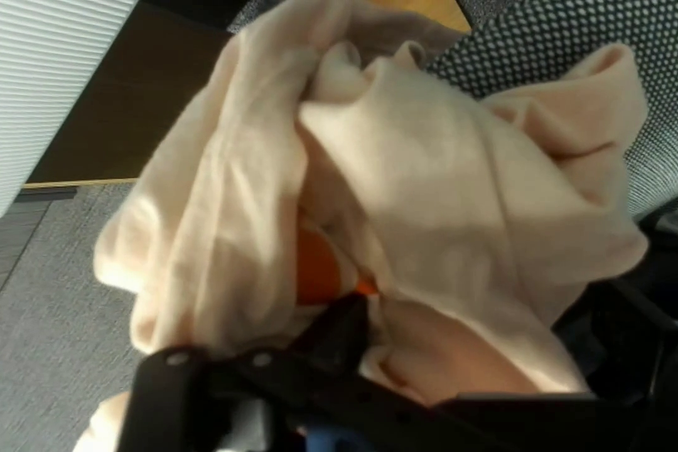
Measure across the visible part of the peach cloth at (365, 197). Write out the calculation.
True size ≈ 13.9 cm
Edges: (150, 162), (645, 244)
Apparent size = sqrt((645 - 150)^2 + (244 - 162)^2) = 502 px
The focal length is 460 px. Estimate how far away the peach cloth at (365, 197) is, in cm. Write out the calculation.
Depth = focal length * true size / apparent size = 460 * 13.9 / 502 = 12.7 cm
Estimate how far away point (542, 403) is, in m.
0.089
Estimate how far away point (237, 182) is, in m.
0.118
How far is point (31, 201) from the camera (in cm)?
152.8
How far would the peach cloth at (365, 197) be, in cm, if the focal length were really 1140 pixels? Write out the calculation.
Depth = focal length * true size / apparent size = 1140 * 13.9 / 502 = 31.6 cm
